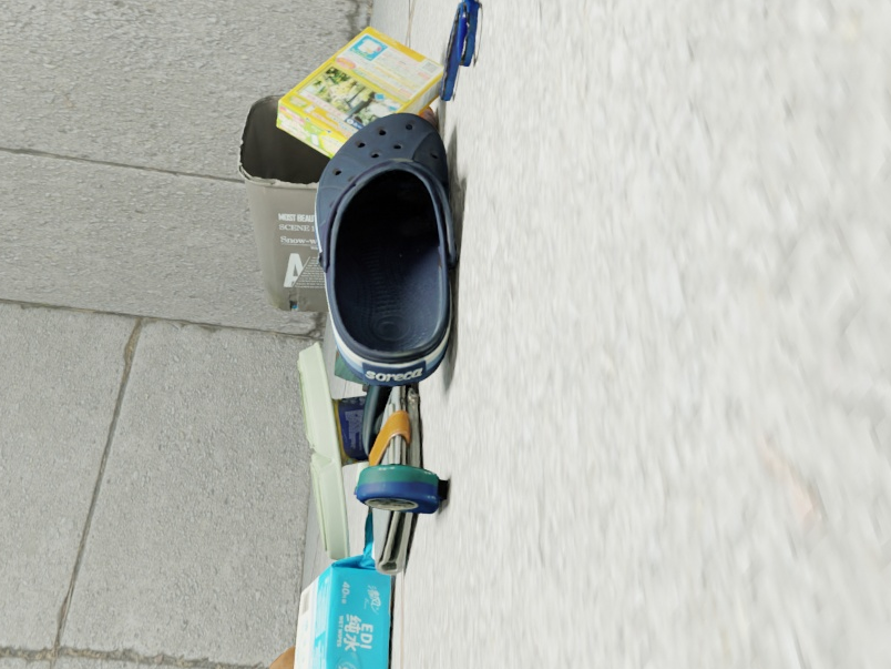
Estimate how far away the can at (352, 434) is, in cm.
106.9
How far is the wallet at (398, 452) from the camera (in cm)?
82.2
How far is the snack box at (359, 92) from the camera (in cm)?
88.5
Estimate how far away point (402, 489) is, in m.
0.642
